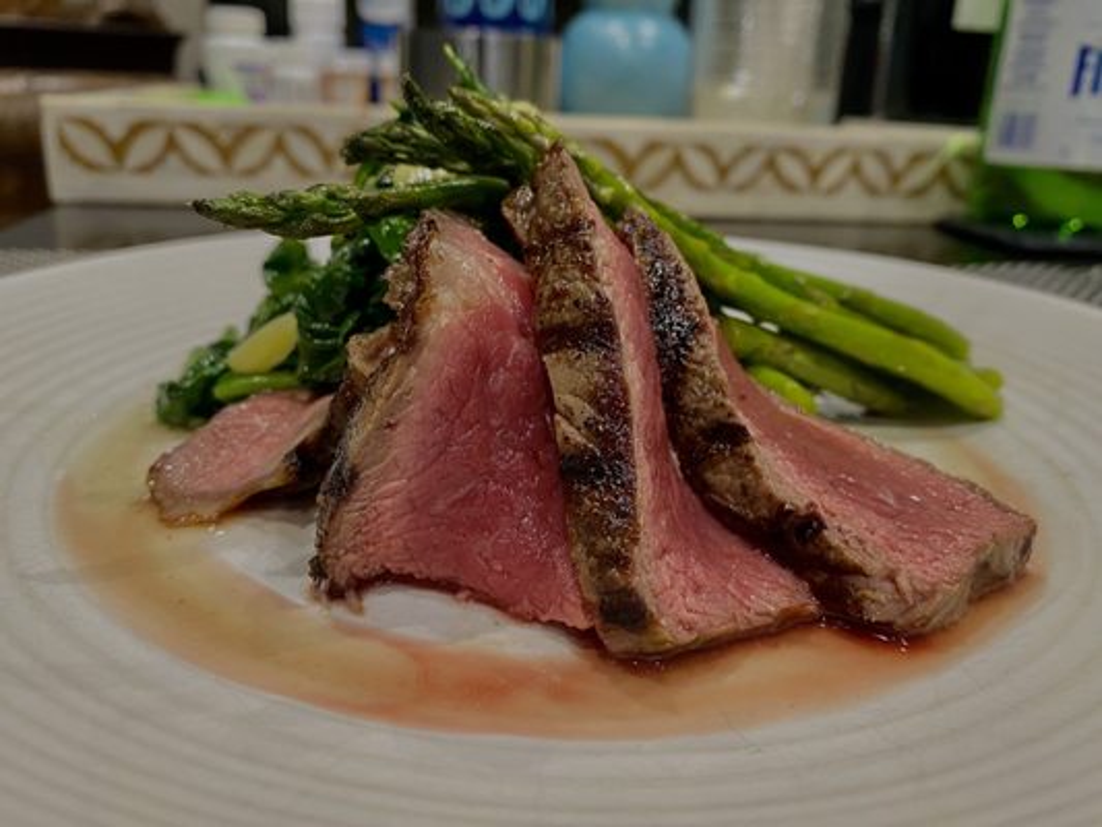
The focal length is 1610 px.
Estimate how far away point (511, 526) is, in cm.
33.1
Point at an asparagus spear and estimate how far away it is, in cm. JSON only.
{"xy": [751, 282], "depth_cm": 39.8}
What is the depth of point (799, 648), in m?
0.318
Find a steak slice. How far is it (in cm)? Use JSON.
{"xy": [631, 449], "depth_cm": 31.7}
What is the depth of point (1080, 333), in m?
0.449
